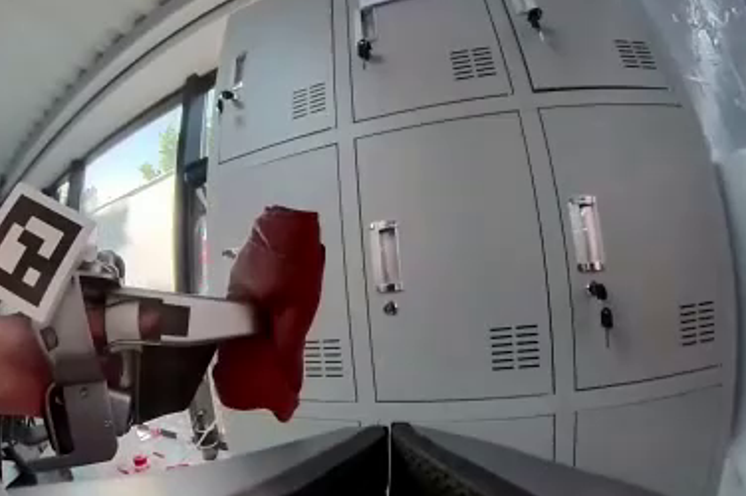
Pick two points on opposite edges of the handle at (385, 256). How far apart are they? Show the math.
True span ≈ 10.6 cm
Opposite edges: (383, 220), (388, 292)
Apparent span = √((388 − 383)² + (292 − 220)²) = 72 px
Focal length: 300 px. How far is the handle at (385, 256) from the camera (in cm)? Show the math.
Distance from the camera = focal length × true span ÷ apparent span = 300 × 10.6 ÷ 72 = 44.2 cm
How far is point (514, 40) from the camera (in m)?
0.398
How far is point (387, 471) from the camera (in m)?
0.101
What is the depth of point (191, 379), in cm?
18.2
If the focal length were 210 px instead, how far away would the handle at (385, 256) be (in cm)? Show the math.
Distance from the camera = focal length × true span ÷ apparent span = 210 × 10.6 ÷ 72 = 30.9 cm
